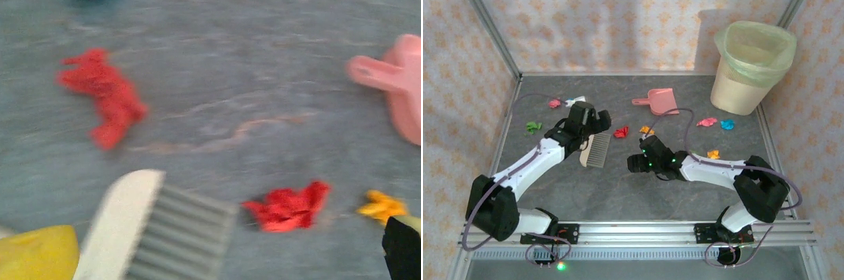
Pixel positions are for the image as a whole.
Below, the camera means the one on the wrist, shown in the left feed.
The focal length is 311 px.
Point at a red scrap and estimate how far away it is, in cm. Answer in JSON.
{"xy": [288, 206], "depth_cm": 24.6}
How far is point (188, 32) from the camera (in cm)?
30.9
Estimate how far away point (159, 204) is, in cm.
24.4
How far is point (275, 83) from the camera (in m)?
0.319
